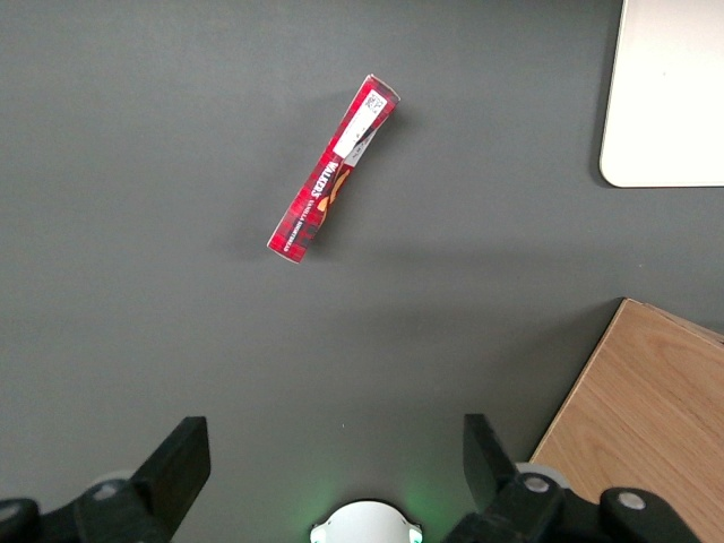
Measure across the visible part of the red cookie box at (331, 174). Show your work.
Real size: about 21.3 cm
Opposite edges: (282, 257), (385, 84)
Size in the image = sqrt((385 - 282)^2 + (257 - 84)^2) = 201 px
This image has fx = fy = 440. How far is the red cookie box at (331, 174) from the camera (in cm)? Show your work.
Distance = focal length * real size / size in the image = 440 * 21.3 / 201 = 46.6 cm
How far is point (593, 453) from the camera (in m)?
0.57
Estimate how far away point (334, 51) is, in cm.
52.1
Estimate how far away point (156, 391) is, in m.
0.65
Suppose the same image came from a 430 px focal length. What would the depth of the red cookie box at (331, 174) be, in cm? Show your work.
Distance = focal length * real size / size in the image = 430 * 21.3 / 201 = 45.6 cm
